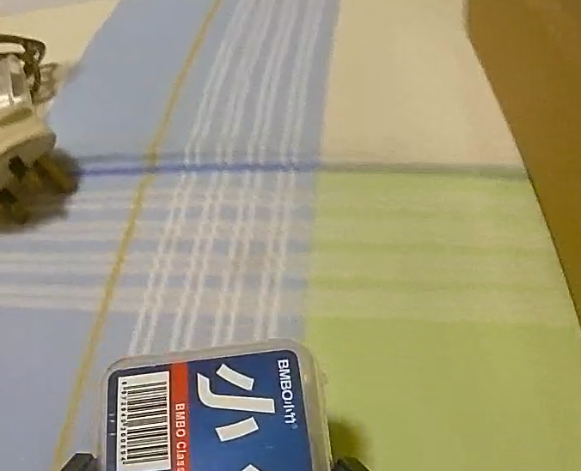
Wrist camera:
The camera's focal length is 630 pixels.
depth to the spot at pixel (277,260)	24.2 cm.
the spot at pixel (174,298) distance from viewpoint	23.4 cm.
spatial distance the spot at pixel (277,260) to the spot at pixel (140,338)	5.9 cm.
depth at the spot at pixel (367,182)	26.7 cm.
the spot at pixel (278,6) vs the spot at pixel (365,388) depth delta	17.1 cm.
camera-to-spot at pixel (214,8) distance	38.1 cm.
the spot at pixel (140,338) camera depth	22.3 cm.
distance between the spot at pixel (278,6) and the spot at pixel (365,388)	25.6 cm.
